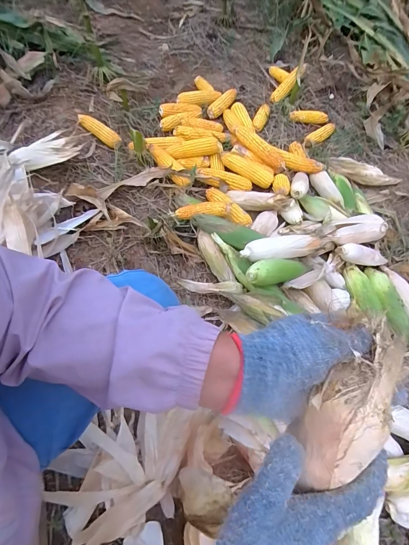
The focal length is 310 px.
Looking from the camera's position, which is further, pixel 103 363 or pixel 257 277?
pixel 257 277

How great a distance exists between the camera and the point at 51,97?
1275mm

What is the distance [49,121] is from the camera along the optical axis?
3.999 feet

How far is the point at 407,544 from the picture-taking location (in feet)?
2.255

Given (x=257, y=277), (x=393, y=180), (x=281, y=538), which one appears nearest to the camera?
(x=281, y=538)

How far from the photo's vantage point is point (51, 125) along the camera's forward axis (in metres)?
1.216

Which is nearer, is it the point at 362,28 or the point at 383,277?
the point at 383,277

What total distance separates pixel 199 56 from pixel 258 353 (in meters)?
1.871

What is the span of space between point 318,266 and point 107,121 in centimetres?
100.6

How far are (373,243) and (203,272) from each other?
0.613 meters

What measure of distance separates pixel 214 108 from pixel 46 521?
1.456 metres

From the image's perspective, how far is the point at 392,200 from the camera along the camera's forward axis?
4.087 ft

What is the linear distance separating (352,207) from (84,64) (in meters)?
1.334

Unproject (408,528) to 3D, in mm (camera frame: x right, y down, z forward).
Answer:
(454, 572, 686)

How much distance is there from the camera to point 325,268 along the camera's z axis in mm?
917

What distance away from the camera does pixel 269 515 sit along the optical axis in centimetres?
23.6

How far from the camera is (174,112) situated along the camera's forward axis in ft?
4.143

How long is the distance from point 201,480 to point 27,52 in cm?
169.4

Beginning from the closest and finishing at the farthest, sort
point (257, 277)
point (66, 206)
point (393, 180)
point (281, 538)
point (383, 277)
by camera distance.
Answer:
point (281, 538)
point (257, 277)
point (66, 206)
point (383, 277)
point (393, 180)

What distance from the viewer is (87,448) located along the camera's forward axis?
2.140 ft

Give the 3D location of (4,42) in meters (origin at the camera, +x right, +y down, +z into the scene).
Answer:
(-0.840, -0.963, 1.289)

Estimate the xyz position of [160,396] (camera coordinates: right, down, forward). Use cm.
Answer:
(-3.6, 10.3, 25.4)

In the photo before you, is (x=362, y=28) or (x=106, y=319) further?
(x=362, y=28)
